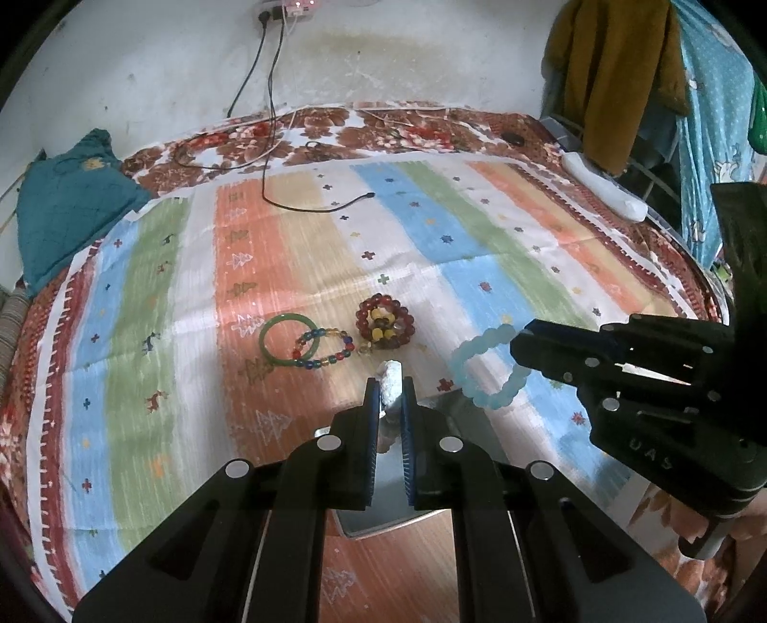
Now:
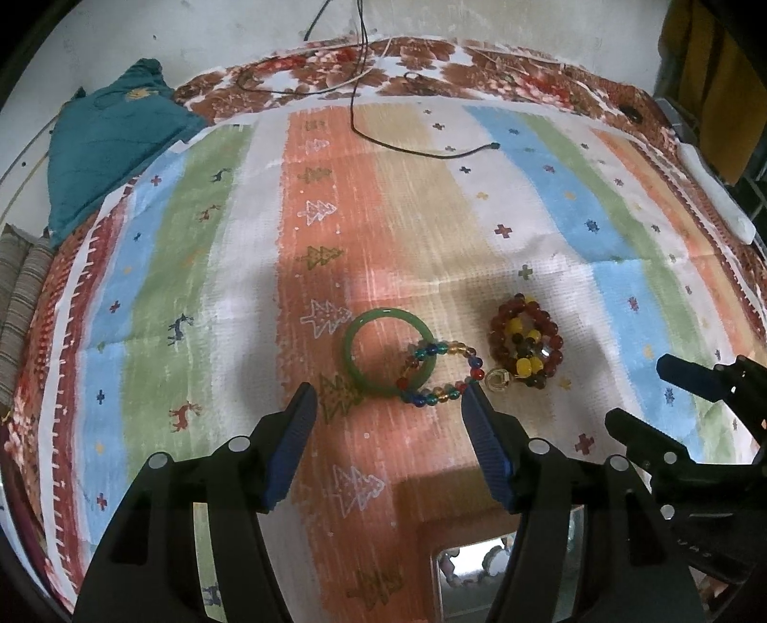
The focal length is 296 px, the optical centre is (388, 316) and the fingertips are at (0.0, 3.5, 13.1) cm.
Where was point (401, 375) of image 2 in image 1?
[296, 351]
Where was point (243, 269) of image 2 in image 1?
[192, 302]
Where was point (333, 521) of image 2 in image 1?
[259, 449]
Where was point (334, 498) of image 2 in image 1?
[258, 432]
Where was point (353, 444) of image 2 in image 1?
[268, 397]
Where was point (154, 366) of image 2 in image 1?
[131, 373]
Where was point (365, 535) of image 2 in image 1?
[281, 454]
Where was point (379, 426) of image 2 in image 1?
[284, 384]
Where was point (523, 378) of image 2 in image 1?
[378, 342]
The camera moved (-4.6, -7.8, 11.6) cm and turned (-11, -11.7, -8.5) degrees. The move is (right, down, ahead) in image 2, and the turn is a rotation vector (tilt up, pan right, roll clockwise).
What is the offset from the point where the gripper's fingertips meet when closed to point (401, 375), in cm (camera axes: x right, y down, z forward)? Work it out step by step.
In image 1: (296, 351)
Lens distortion: small
Without the rotation = (296, 351) rotated by (11, 11.7, 8.5) degrees = (359, 285)
Shift in y = 285 − 375 = -90 px
Pixels from centre = 285 − 316 = -31 px
Depth = (focal length × move down − pixels from centre × move ahead) ÷ shift = (296 × (-7.8) − (-31) × 11.6) ÷ (-90) = (-2308.8 − (-359.6)) ÷ (-90) = -1949.2 ÷ (-90) = 21.7 cm
Right of the camera = (x − centre x) × depth ÷ focal length = (401 − 388) × 21.7 ÷ 296 = 1.0 cm
Down from the camera = (y − centre y) × depth ÷ focal length = (375 − 316) × 21.7 ÷ 296 = 4.3 cm
From the fingertips = (right, down, depth) − fingertips = (1.0, 4.3, 21.7) − (0.0, 3.5, 13.1) = (1.0, 0.8, 8.6) cm
Would closing now pinch that exact spot? no
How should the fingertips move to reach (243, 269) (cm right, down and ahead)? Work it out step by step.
In image 1: (192, 302)
Lens distortion: too large to triangulate
Estimated depth ≈ 25.7 cm
Right of the camera ≈ -14.0 cm
Down from the camera ≈ -4.5 cm
From the fingertips = (right, down, depth) − fingertips = (-14.0, -4.5, 25.7) − (0.0, 3.5, 13.1) = (-14.0, -8.0, 12.6) cm
Would closing now pinch that exact spot? no
